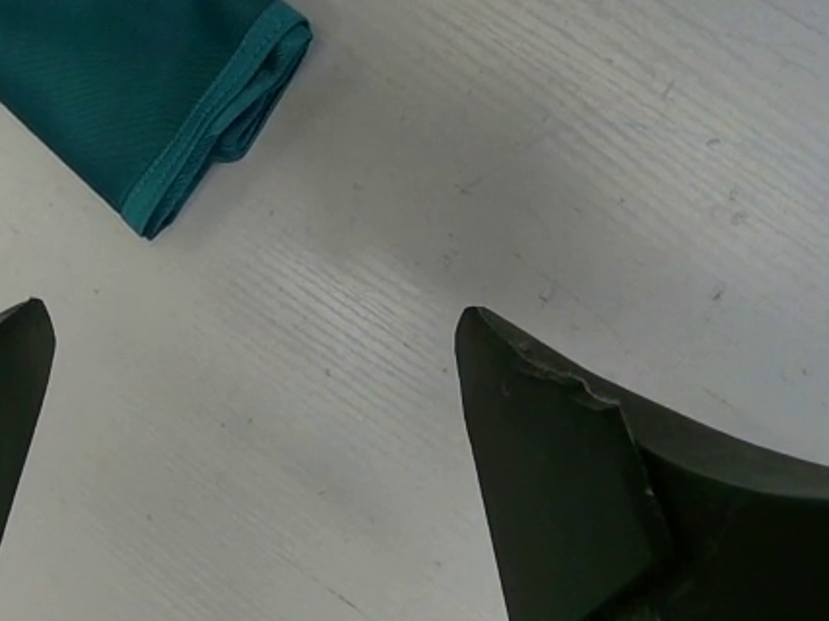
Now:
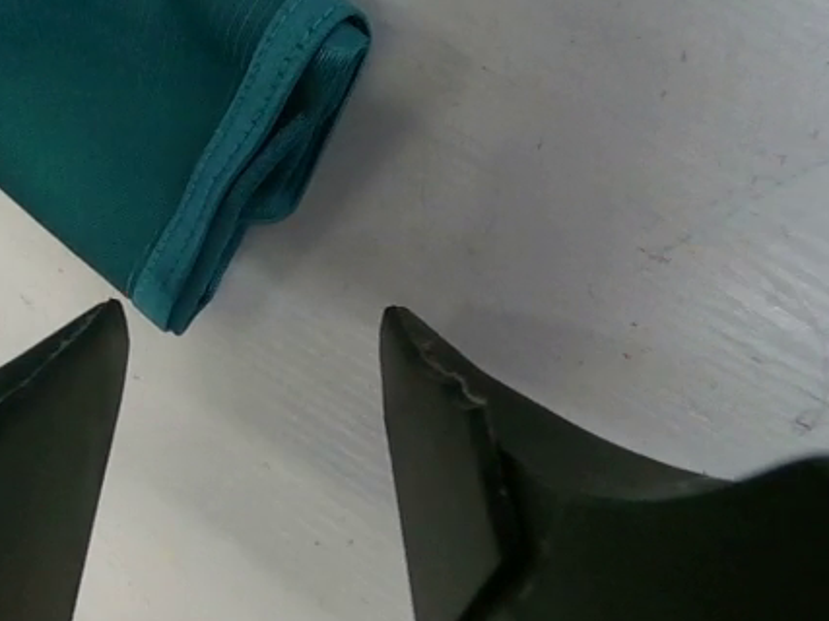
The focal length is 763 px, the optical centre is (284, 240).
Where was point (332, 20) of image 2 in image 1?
[291, 23]
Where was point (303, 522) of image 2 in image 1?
[216, 406]
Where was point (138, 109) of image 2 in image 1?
[155, 70]
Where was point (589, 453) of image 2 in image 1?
on the gripper
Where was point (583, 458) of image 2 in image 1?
on the gripper
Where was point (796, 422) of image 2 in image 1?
[539, 297]
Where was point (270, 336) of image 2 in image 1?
[212, 251]
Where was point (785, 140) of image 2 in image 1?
[531, 121]
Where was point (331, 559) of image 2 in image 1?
[233, 436]
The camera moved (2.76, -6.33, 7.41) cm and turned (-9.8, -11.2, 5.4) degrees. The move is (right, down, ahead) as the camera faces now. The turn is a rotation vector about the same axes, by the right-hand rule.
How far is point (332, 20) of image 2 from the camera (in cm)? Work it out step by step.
In image 1: (291, 23)
Lens distortion: small
Without the rotation = (291, 23) rotated by (9.8, 11.2, -5.4) degrees = (419, -140)
Shift in y = -140 − 20 = -160 px
Pixels from centre = -140 − 240 = -380 px
Depth = (focal length × move down − pixels from centre × move ahead) ÷ shift = (763 × (-6.33) − (-380) × 7.41) ÷ (-160) = (-4829.79 − (-2815.8)) ÷ (-160) = -2013.99 ÷ (-160) = 12.6 cm
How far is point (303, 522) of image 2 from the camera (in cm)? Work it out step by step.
In image 1: (216, 406)
Lens distortion: small
Without the rotation = (216, 406) rotated by (9.8, 11.2, -5.4) degrees = (375, 272)
Shift in y = 272 − 522 = -250 px
Pixels from centre = 272 − 240 = 32 px
Depth = (focal length × move down − pixels from centre × move ahead) ÷ shift = (763 × (-6.33) − 32 × 7.41) ÷ (-250) = (-4829.79 − 237.12) ÷ (-250) = -5066.91 ÷ (-250) = 20.3 cm
